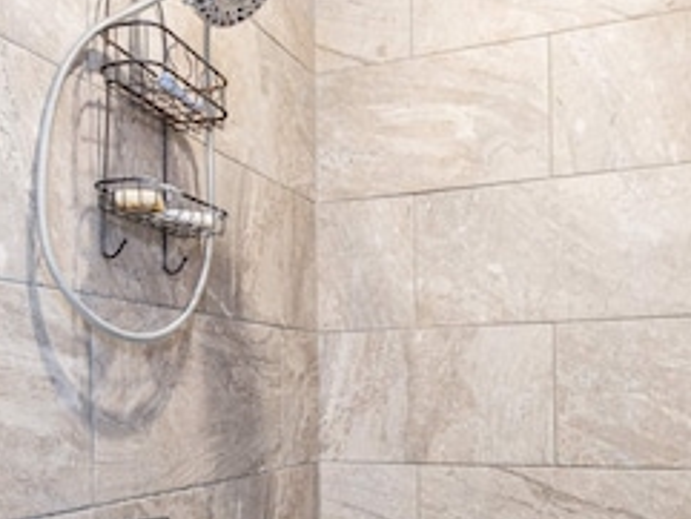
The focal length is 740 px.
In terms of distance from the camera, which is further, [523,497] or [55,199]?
[523,497]

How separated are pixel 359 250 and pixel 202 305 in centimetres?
51

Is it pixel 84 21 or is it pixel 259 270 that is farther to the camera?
pixel 259 270

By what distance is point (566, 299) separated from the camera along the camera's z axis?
1.54 metres

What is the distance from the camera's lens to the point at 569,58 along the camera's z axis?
163cm

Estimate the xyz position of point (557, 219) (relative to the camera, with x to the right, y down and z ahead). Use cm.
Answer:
(44, -7, 158)

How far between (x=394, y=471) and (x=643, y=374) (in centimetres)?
56

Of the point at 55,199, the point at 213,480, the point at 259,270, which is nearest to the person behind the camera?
the point at 55,199

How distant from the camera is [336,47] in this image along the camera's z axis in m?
1.84

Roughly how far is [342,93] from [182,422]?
0.92 metres

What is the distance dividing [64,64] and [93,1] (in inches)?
7.0

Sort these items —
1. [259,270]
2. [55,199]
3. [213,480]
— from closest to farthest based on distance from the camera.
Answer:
[55,199], [213,480], [259,270]

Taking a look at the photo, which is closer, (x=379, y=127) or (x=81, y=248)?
(x=81, y=248)

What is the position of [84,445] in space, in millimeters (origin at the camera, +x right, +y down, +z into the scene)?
(-357, 259, 992)

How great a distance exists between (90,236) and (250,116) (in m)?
0.57

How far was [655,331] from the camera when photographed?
1.47 metres

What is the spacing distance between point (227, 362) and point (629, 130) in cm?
92

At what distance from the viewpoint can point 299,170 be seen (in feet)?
5.64

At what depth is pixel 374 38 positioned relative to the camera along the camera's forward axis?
181 centimetres

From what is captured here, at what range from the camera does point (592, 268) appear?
5.03ft

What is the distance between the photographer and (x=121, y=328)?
109cm

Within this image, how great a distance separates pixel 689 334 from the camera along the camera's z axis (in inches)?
56.9

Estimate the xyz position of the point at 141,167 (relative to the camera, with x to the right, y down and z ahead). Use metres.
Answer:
(-0.31, -0.13, 1.19)
